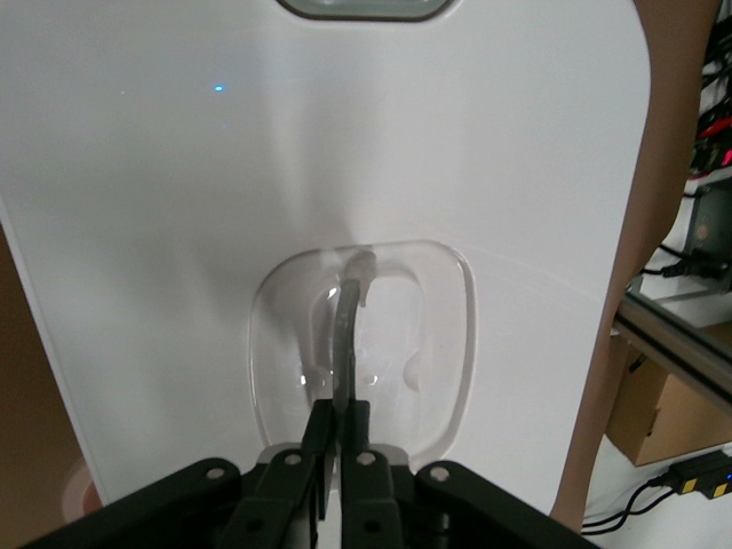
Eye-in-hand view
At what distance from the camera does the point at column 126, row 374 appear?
About 173 millimeters
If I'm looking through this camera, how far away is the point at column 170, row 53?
About 139 millimeters
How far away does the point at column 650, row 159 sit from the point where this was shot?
About 440 millimeters
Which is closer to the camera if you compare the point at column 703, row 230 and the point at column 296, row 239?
The point at column 296, row 239
